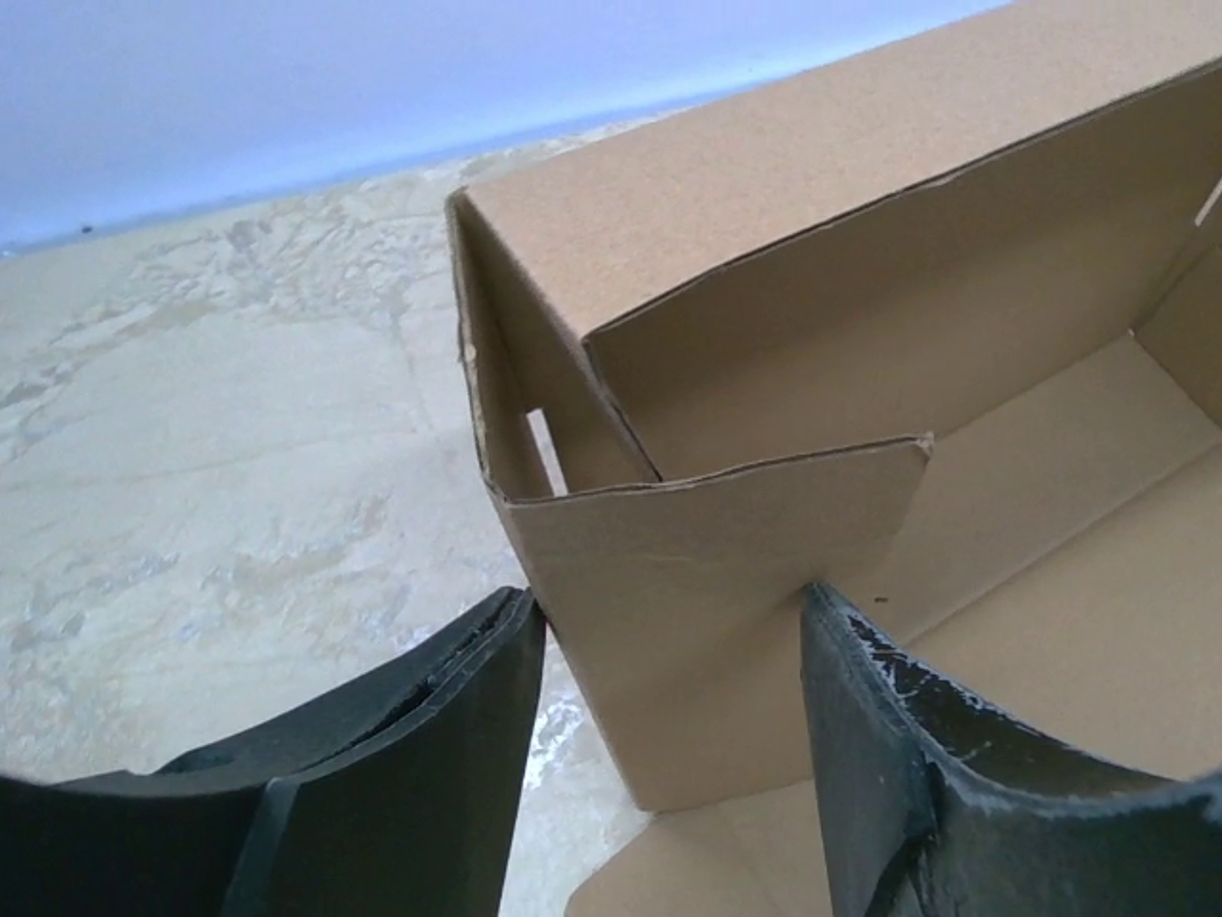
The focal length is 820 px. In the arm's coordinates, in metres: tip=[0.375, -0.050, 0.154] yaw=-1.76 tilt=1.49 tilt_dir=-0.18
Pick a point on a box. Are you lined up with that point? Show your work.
Box: pixel (892, 314)
Going straight down, the gripper lands at: (672, 629)
Offset right in the image ≈ 0.059 m
Offset up in the image ≈ 0.107 m
Image right, in the arm's axes = (cos(yaw), sin(yaw)) = (cos(-1.76), sin(-1.76)) = (-0.188, -0.982)
Image up, in the arm's axes = (-sin(yaw), cos(yaw)) = (0.982, -0.188)
Move = offset right · image right + offset up · image up = 0.059 · (-0.188, -0.982) + 0.107 · (0.982, -0.188) = (0.094, -0.078) m
Target = tip + move = (0.375, -0.050) + (0.094, -0.078) = (0.469, -0.128) m
Distance to move = √(0.094² + (-0.078)²) = 0.122 m
Lined up (within 0.02 m)? 0.122 ≥ 0.02, so no
